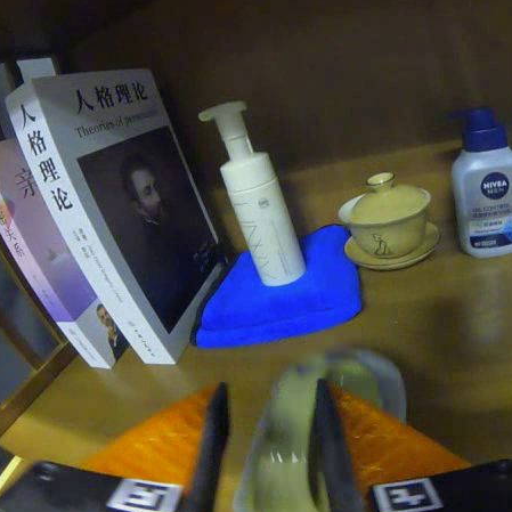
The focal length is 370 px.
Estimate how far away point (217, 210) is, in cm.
41.3
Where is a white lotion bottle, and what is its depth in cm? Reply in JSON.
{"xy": [490, 170], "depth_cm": 24.2}
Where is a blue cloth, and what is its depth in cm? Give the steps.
Position in the image: (257, 313)
Endpoints: (202, 317), (356, 267)
Apparent size = sqrt((356 - 202)^2 + (317 - 267)^2) = 162 px
True size ≈ 13.0 cm
Depth = focal length * true size / apparent size = 370 * 13.0 / 162 = 29.7 cm
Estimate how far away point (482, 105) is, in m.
0.297
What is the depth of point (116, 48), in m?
0.342
